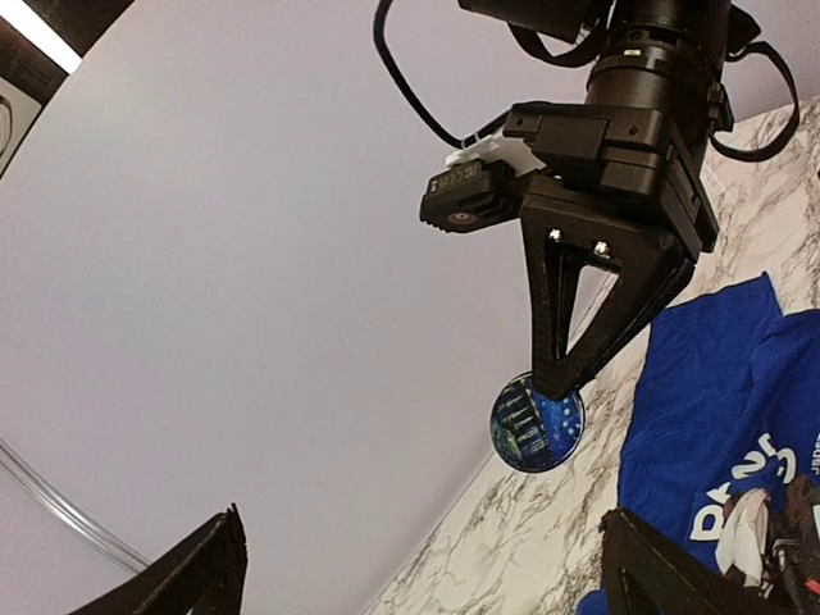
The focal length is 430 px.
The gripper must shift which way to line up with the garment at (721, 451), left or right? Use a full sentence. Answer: The lateral correction needed for the garment at (721, 451) is to the right.
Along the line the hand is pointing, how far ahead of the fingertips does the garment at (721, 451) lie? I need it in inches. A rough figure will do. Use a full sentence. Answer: To be level with the garment at (721, 451), the gripper must still advance 5 inches.
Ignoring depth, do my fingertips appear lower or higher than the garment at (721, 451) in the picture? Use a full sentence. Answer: In the picture, the fingertips appear lower than the garment at (721, 451).
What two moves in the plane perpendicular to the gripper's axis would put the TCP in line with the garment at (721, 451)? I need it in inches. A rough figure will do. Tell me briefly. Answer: Shift 9 inches to the right and 5 inches down.
